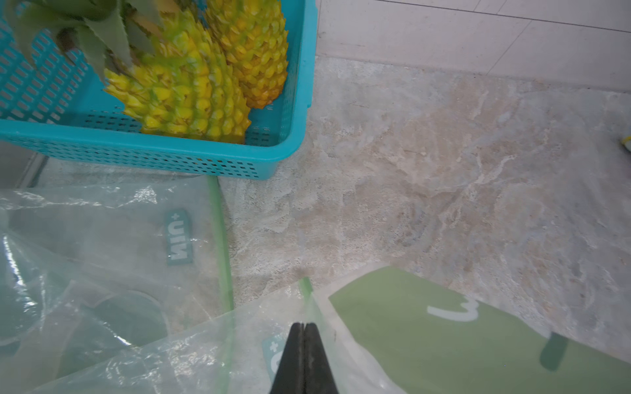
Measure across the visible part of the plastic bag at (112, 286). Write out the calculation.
Real span: about 17.4 cm
Endpoints: (105, 185), (117, 354)
Span in pixels = sqrt((117 - 105)^2 + (354 - 185)^2) = 169 px
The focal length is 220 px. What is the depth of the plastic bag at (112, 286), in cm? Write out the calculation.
Depth = focal length * real span / span in pixels = 220 * 17.4 / 169 = 22.7 cm
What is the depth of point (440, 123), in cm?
34.1
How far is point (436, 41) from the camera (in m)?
0.376
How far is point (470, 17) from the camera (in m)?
0.343
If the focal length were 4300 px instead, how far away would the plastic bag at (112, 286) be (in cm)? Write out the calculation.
Depth = focal length * real span / span in pixels = 4300 * 17.4 / 169 = 442.7 cm
